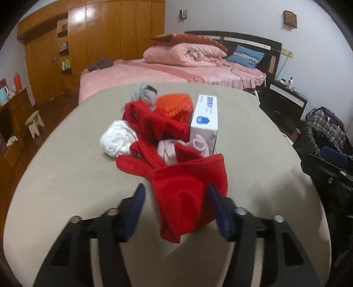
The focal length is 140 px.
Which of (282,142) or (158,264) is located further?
(282,142)

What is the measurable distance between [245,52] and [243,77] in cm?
73.9

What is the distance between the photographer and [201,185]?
0.112 metres

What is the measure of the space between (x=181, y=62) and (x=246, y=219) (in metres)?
1.164

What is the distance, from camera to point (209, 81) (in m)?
0.812

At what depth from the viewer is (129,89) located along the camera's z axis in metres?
0.376

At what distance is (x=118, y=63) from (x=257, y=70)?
1842 millimetres

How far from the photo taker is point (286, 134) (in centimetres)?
113.2

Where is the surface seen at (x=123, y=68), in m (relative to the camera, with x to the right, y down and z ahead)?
(-0.508, -0.787, 1.054)

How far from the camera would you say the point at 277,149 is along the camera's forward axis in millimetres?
206

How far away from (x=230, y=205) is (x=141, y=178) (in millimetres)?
111

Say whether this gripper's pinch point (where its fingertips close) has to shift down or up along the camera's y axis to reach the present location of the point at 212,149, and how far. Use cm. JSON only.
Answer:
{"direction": "up", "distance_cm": 3.6}

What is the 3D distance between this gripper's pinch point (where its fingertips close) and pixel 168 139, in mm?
55

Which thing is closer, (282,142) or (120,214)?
(120,214)

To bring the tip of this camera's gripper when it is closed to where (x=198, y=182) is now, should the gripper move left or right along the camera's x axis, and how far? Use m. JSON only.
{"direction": "right", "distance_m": 0.019}

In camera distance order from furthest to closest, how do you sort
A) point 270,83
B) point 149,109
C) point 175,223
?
point 270,83
point 149,109
point 175,223

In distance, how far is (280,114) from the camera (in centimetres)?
117.5

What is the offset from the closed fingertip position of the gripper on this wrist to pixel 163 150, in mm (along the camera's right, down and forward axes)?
(-15, -35, 22)

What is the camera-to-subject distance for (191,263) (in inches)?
3.56

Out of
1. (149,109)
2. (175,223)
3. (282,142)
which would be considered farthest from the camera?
(282,142)

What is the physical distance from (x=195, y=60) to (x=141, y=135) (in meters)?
1.168

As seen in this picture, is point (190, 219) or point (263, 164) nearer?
point (190, 219)

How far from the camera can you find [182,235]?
11.2 centimetres

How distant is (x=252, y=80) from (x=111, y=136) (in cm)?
149.3

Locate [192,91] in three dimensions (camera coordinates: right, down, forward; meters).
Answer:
(0.047, -0.172, 0.367)

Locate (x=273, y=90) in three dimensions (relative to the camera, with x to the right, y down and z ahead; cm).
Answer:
(109.5, -66.9, 111.9)

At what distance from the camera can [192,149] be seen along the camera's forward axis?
115mm
